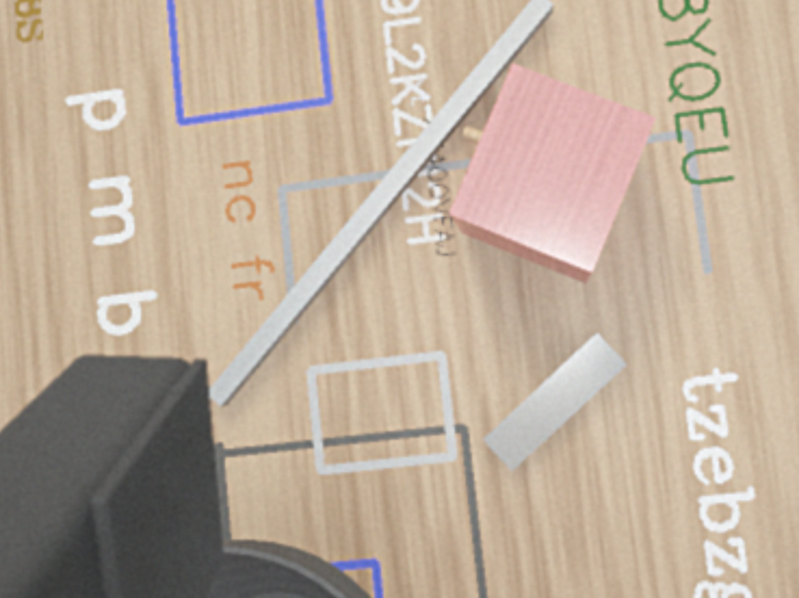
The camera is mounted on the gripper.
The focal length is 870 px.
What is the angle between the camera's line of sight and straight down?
11°
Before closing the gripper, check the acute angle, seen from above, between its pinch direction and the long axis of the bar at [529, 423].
45°
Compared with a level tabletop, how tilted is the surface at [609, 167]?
0°
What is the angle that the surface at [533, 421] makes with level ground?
0°
